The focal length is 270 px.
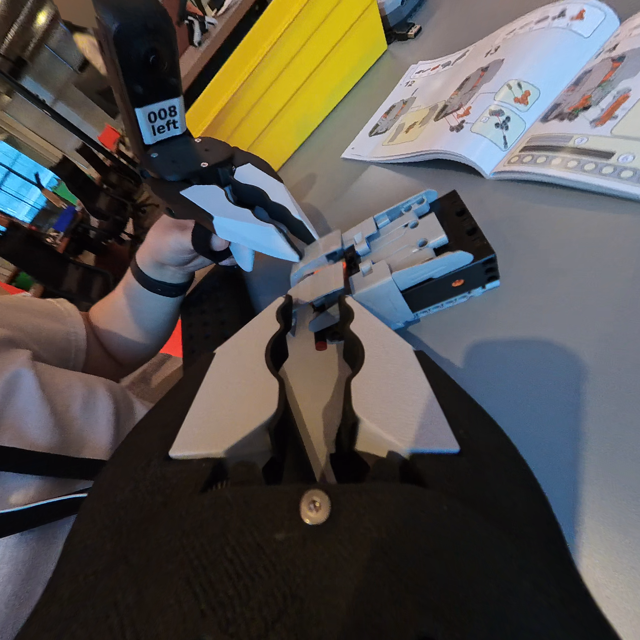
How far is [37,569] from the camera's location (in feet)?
0.51

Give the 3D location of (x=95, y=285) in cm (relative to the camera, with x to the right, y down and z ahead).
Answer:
(-177.5, -27.3, 212.6)

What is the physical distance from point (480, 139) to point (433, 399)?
0.658 feet

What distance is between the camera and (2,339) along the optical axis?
25.2 cm

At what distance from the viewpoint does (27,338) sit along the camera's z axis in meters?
0.28

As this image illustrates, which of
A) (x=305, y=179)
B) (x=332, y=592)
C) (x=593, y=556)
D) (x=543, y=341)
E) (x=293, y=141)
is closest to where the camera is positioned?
(x=332, y=592)

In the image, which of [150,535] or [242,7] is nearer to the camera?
[150,535]

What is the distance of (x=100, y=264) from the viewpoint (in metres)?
3.27

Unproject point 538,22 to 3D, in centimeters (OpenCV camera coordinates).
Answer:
(15.6, -21.2, 19.2)

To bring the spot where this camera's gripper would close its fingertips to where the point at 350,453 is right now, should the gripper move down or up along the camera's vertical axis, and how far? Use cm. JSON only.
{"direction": "down", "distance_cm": 9.5}

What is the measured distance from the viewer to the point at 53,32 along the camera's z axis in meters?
4.39

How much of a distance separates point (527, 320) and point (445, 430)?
0.11m

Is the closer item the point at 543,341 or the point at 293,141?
the point at 543,341

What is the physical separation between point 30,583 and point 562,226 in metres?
0.36

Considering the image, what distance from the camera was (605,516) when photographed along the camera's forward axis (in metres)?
0.10

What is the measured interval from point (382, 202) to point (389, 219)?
0.09 m

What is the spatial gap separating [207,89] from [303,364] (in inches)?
20.36

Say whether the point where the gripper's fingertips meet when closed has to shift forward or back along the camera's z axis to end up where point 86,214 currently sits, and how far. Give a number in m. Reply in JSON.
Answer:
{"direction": "forward", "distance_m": 2.839}

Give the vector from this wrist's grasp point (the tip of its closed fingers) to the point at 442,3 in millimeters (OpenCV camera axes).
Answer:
(149, -366, 169)

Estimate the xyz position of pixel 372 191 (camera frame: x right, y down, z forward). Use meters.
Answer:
(0.050, -0.122, 0.255)

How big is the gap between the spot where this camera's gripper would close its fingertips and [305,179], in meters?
0.25

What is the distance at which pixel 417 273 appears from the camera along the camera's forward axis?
0.14m

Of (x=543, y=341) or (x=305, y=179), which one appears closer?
(x=543, y=341)

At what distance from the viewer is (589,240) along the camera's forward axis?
140mm

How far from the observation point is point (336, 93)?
363mm

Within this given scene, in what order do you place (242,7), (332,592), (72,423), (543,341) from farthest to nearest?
1. (242,7)
2. (72,423)
3. (543,341)
4. (332,592)

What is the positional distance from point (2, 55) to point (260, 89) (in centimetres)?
731.2
